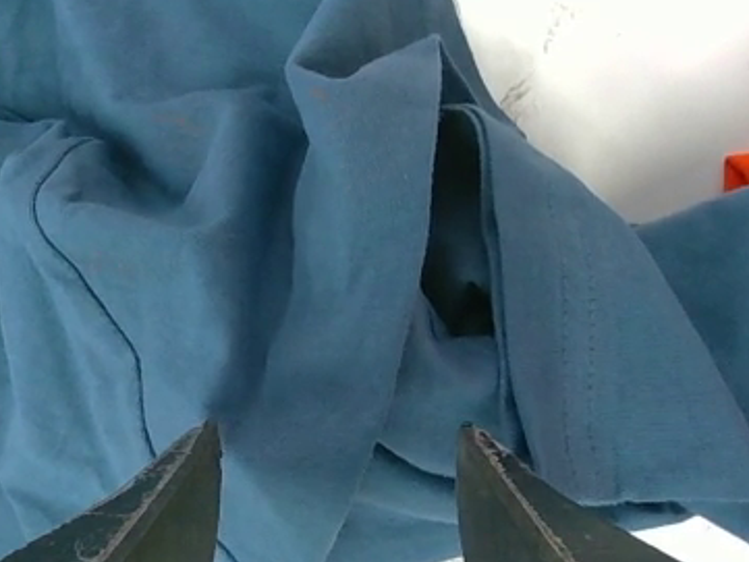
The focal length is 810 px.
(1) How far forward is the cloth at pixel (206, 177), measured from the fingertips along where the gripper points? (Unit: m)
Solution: 0.065 m
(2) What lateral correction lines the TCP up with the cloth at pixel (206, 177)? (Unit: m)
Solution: left by 0.029 m
